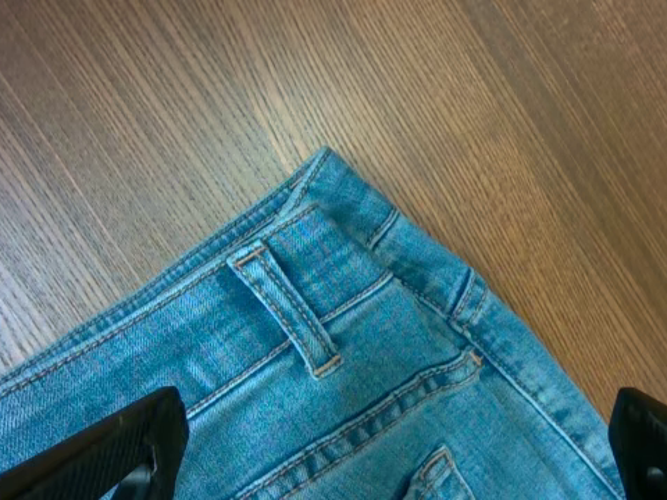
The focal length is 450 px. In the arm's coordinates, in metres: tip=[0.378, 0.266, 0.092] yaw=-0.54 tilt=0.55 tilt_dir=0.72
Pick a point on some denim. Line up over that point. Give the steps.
Denim: at (464, 415)
Spot straight below the gripper: (355, 344)
Offset right in the image ≈ 0.045 m
Offset up in the image ≈ -0.030 m
Image right, in the arm's axes = (cos(yaw), sin(yaw)) = (cos(-0.54), sin(-0.54)) = (0.858, -0.514)
Image up, in the arm's axes = (-sin(yaw), cos(yaw)) = (0.514, 0.858)
Move = offset right · image right + offset up · image up = 0.045 · (0.858, -0.514) + (-0.030) · (0.514, 0.858) = (0.023, -0.049) m
New position = tip + move = (0.378, 0.266) + (0.023, -0.049) = (0.401, 0.217) m
Length of the move = √(0.023² + (-0.049)²) = 0.054 m
Lined up to begin with (within 0.02 m)? 0.054 ≥ 0.02, so no
